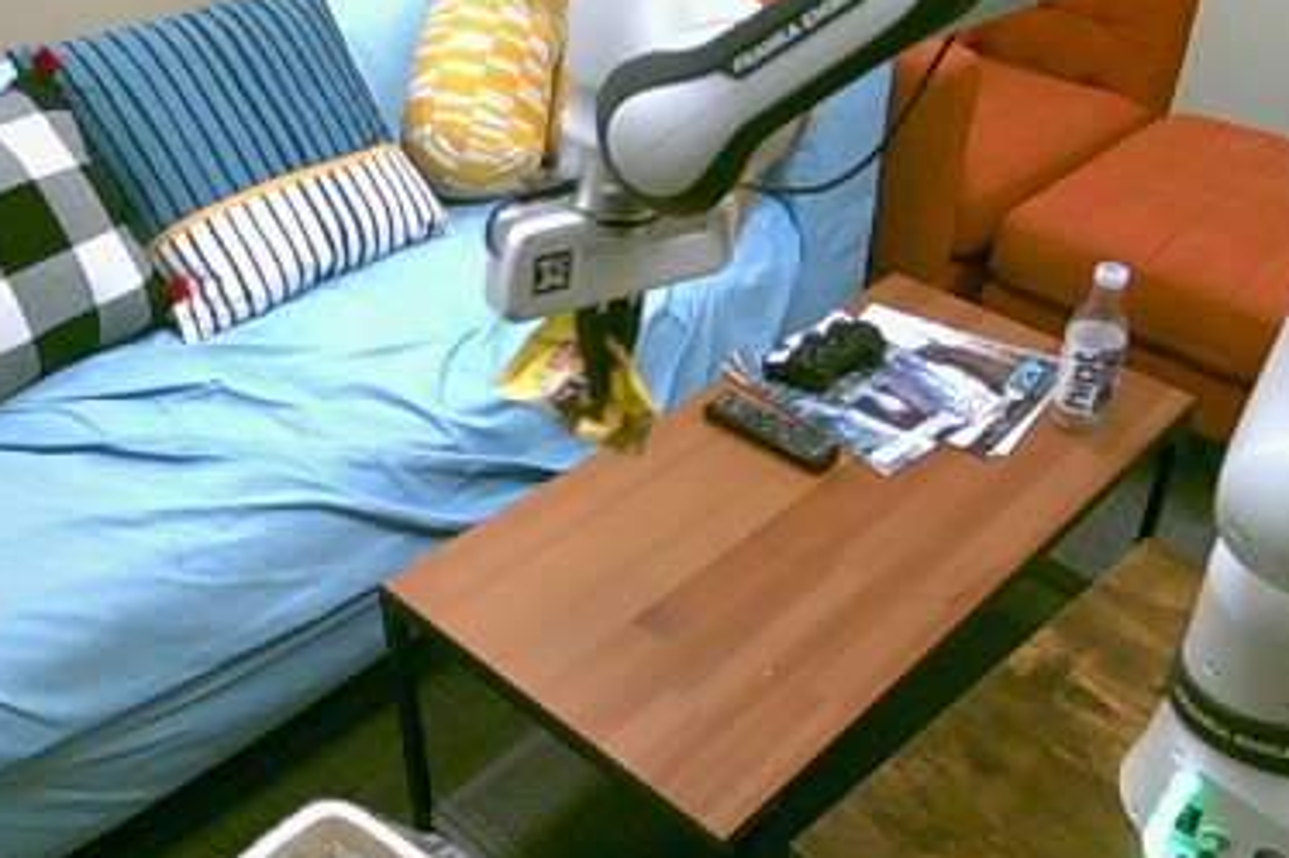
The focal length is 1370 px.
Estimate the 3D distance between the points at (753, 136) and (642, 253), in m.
0.234
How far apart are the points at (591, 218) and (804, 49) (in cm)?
25.1
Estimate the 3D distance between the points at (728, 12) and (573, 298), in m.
0.231
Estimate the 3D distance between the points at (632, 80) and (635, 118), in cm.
2.2
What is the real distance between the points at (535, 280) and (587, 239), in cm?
4.7
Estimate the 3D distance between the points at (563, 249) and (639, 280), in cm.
7.6
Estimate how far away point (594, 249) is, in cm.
97.0
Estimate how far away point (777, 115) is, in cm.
76.3
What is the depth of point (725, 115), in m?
0.771
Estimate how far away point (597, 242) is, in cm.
96.9
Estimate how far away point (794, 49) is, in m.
0.743
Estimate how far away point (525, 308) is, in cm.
95.7
